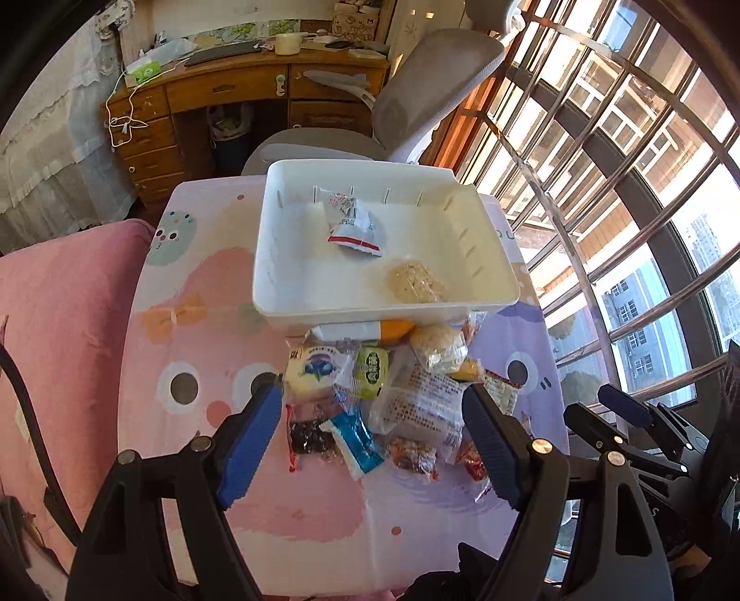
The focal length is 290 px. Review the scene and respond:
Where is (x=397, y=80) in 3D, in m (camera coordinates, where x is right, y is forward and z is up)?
(0.088, 0.641, 0.701)

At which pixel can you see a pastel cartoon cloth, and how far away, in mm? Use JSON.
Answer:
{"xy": [194, 324], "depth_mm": 329}

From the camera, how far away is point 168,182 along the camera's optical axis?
3.308 ft

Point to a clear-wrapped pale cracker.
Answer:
[414, 282]

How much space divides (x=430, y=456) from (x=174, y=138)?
1.357 metres

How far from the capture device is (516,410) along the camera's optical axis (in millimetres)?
352

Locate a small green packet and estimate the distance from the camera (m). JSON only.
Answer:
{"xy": [373, 365], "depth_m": 0.331}

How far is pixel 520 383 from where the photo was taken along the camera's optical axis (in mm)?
370

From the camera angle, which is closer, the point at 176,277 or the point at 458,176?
the point at 176,277

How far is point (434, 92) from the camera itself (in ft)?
1.487

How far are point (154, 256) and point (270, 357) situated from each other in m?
0.268

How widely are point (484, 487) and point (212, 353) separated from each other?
0.393 metres

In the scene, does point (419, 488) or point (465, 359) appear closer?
point (419, 488)

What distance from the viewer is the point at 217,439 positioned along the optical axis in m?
0.076

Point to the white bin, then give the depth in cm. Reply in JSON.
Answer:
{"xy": [278, 259], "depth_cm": 38.5}

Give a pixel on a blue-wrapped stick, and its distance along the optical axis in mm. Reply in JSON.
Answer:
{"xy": [356, 439], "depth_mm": 284}

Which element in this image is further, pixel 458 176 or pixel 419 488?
pixel 458 176

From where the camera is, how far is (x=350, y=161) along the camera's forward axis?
0.376 meters

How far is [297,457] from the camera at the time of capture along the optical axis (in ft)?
0.941

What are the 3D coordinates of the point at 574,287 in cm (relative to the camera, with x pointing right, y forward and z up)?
(40.4, 45.1, 5.1)

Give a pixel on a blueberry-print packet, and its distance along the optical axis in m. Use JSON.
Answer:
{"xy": [317, 370], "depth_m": 0.292}

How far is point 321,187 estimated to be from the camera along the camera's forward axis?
1.357 feet

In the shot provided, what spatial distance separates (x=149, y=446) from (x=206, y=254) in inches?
11.25
